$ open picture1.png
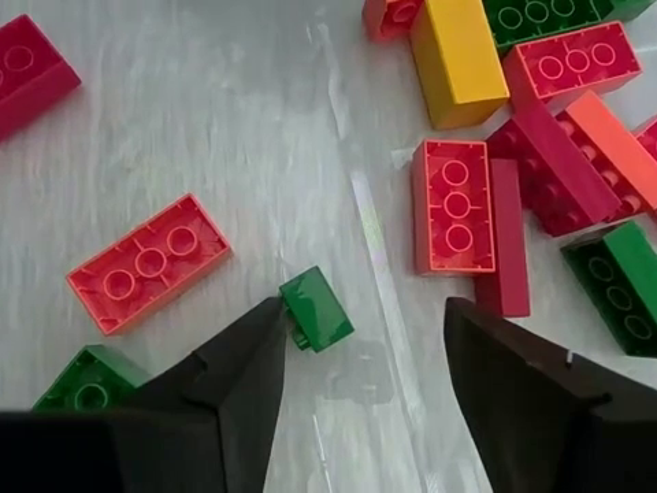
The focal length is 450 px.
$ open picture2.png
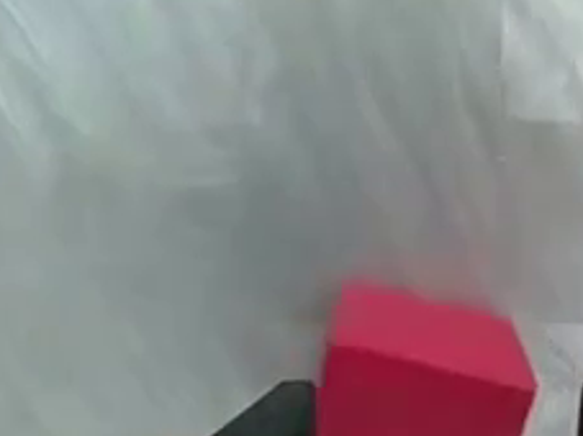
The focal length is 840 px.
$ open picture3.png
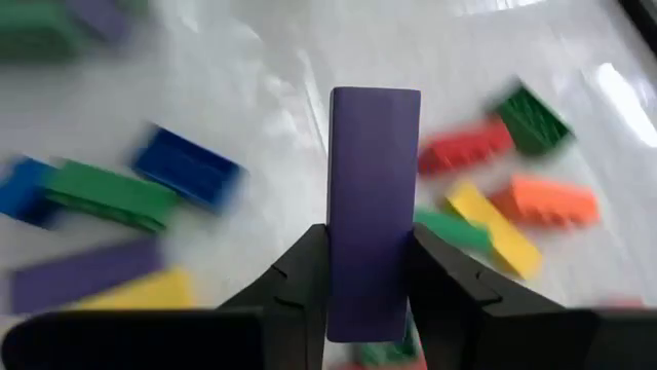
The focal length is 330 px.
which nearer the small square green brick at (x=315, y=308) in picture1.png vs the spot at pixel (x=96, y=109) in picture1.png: the small square green brick at (x=315, y=308) in picture1.png
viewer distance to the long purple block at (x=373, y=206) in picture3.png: 9.5 centimeters
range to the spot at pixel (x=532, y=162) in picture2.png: 13.5 centimeters
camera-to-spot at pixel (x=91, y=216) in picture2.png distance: 14.7 centimeters
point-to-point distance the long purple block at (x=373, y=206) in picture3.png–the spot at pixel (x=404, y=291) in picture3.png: 2.7 centimeters
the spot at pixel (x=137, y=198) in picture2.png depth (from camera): 14.6 centimeters
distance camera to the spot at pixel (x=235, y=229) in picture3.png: 22.0 centimeters
